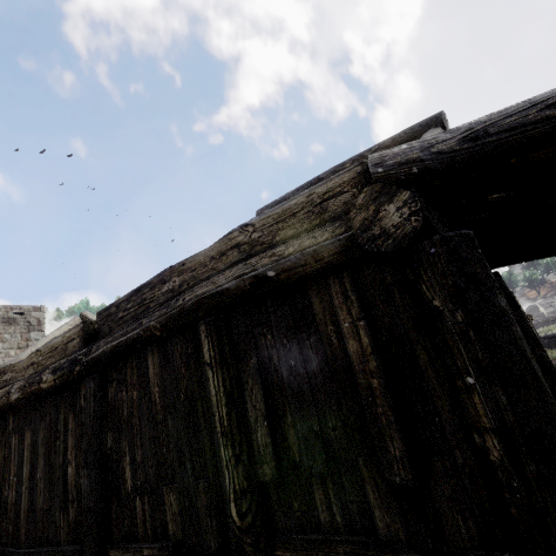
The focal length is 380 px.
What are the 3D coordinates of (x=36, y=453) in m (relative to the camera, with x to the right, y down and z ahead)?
(-3.68, 2.69, 5.89)

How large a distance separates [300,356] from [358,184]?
5.08 feet

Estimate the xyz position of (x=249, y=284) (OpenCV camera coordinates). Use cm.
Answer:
(-27, 6, 370)

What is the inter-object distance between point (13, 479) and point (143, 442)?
11.7 ft

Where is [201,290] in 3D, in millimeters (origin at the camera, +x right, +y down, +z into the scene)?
(-818, 133, 4092)

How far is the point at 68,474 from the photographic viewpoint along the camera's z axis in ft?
17.1

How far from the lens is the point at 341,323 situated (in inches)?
119

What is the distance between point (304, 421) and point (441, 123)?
6.53m

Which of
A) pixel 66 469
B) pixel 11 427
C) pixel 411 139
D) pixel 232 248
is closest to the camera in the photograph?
pixel 232 248

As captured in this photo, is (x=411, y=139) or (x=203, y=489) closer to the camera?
(x=203, y=489)

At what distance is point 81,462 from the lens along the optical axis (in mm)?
5041

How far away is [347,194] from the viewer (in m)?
3.19

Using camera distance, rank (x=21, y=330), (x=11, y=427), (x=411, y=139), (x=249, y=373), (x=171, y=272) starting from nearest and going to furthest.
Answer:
(x=249, y=373)
(x=171, y=272)
(x=11, y=427)
(x=411, y=139)
(x=21, y=330)

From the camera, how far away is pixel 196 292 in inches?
163

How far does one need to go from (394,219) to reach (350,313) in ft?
2.66

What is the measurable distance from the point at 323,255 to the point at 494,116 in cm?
157

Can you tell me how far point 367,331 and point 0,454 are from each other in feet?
23.2

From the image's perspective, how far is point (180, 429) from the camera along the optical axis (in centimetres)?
405

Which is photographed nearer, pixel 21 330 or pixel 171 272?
pixel 171 272

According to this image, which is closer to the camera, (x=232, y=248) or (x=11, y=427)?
(x=232, y=248)

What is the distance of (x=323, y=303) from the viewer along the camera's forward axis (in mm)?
3236

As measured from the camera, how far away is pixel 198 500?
377 cm

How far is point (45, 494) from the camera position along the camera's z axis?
552 centimetres
